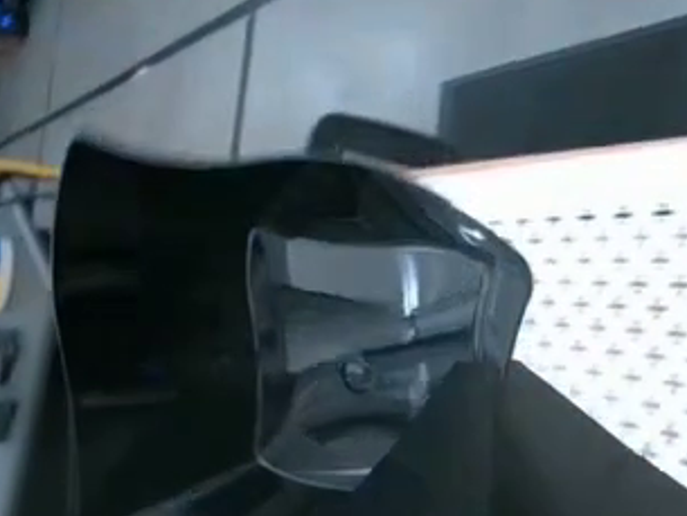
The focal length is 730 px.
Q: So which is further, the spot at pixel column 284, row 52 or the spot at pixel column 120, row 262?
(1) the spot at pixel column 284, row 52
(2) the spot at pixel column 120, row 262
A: 1
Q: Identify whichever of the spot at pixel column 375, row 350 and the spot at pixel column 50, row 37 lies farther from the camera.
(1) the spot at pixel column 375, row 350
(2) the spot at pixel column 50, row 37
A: 2
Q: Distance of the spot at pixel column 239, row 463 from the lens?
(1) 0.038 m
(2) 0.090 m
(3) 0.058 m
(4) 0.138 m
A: 4
